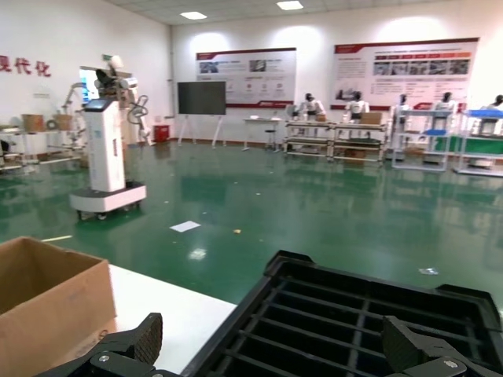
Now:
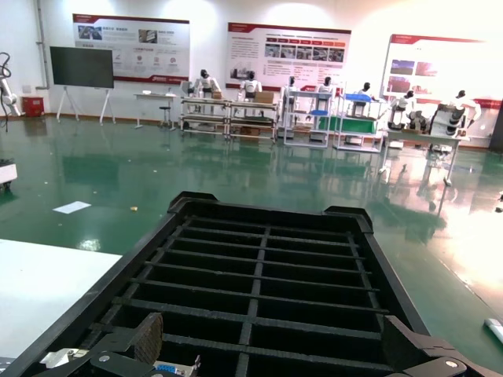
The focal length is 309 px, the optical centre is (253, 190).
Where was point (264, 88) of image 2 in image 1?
[371, 108]
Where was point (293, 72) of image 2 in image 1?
[405, 89]
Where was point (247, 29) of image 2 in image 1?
[354, 49]
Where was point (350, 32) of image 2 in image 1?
[477, 39]
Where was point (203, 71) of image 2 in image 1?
[308, 94]
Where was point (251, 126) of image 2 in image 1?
[356, 148]
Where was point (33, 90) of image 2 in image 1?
[162, 119]
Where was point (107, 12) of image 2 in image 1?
[223, 48]
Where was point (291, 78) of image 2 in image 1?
[403, 96]
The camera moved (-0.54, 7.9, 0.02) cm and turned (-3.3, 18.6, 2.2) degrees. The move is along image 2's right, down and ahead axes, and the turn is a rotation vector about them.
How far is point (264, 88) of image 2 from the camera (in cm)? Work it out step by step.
In image 1: (371, 108)
Lens distortion: small
Without the rotation = (371, 108) rotated by (3.3, -18.6, -2.2) degrees = (263, 92)
Shift in y = 92 − 88 = 4 px, too small to triangulate
Estimated depth ≈ 613.1 cm
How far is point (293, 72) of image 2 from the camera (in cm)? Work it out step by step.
In image 1: (405, 89)
Lens distortion: small
Without the rotation = (405, 89) rotated by (3.3, -18.6, -2.2) degrees = (292, 76)
Shift in y = 76 − 72 = 4 px, too small to triangulate
Estimated depth ≈ 598.2 cm
